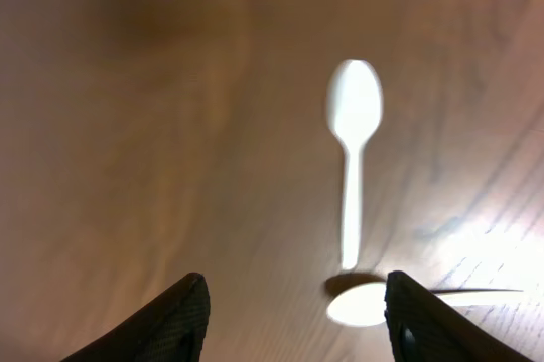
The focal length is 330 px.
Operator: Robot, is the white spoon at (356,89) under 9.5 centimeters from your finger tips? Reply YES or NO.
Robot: NO
